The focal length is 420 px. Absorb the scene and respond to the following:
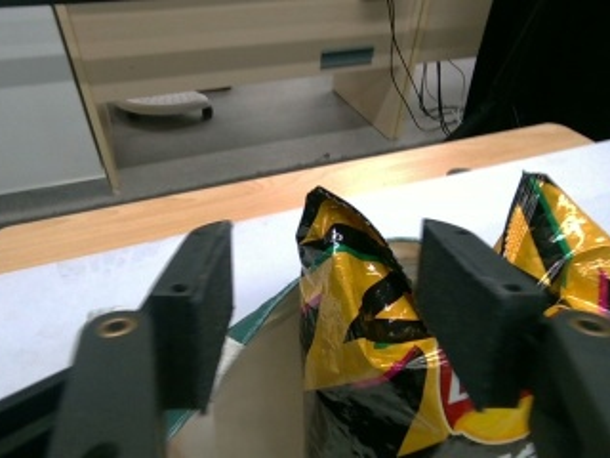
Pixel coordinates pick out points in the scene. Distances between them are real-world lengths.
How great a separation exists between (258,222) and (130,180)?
123.1 centimetres

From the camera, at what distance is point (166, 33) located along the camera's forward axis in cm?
122.1

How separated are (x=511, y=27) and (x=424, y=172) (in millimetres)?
1060

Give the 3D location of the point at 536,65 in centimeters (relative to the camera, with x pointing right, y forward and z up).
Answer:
(74.5, 136.5, 52.7)

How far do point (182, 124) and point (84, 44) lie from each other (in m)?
0.676

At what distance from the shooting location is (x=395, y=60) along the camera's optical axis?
5.193 feet

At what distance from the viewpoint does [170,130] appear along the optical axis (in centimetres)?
178.2

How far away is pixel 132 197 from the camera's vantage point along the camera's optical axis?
141.4 centimetres

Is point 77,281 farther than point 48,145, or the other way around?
point 48,145

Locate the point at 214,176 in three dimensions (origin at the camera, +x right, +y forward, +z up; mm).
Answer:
(-341, 1539, 197)

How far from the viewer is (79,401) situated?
0.054 m

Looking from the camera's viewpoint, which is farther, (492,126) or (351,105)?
(351,105)

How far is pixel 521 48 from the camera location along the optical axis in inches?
52.14

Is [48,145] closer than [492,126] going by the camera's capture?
Yes

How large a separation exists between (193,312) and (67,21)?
1.319m

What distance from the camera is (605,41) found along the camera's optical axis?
1.241 meters

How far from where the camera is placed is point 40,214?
1.296m
